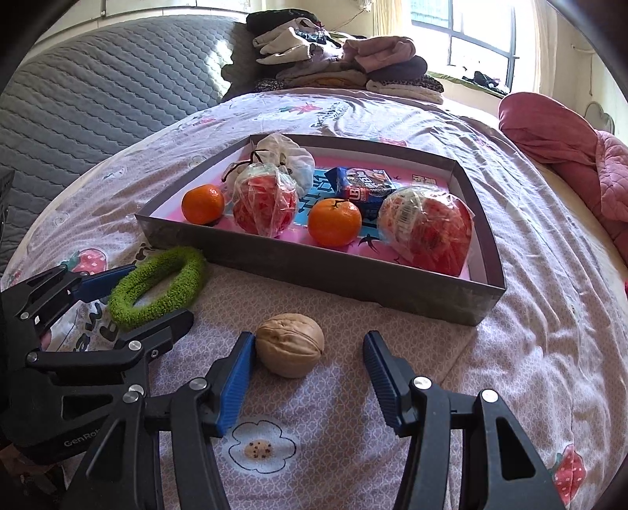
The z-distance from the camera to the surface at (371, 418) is 10.0 cm.
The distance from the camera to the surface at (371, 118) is 45.0 cm.
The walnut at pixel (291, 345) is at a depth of 10.3 cm.
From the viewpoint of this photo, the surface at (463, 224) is 12.4 cm away.
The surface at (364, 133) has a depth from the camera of 38.1 cm.
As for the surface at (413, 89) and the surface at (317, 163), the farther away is the surface at (413, 89).
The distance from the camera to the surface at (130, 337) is 9.3 cm.
